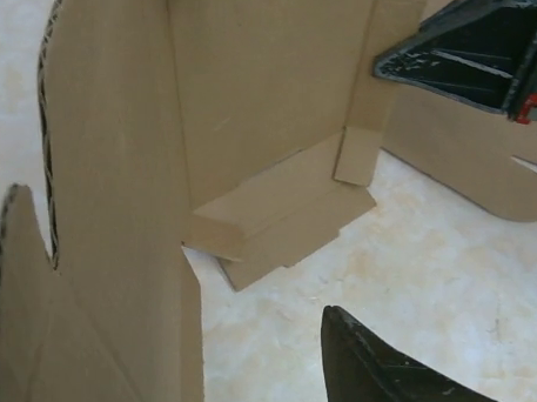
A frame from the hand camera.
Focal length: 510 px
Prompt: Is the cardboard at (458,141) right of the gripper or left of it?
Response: Right.

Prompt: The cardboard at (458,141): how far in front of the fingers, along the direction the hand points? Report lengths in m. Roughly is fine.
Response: Around 0.25 m.

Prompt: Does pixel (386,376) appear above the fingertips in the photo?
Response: No.

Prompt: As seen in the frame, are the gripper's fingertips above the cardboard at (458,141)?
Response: No.

